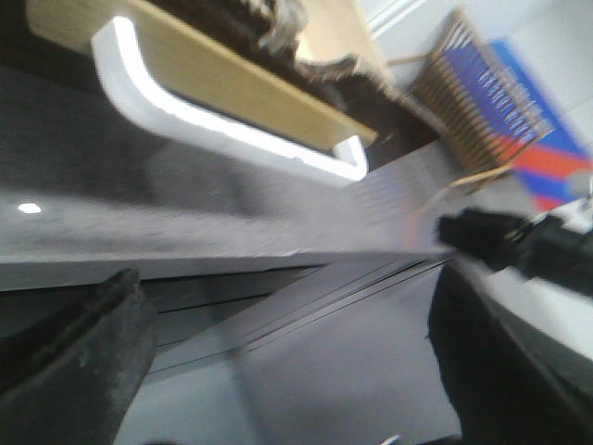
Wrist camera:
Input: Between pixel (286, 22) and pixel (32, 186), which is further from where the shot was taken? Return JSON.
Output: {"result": "pixel (32, 186)"}
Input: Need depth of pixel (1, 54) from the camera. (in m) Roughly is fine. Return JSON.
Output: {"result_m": 0.14}
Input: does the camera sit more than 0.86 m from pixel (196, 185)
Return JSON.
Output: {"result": false}
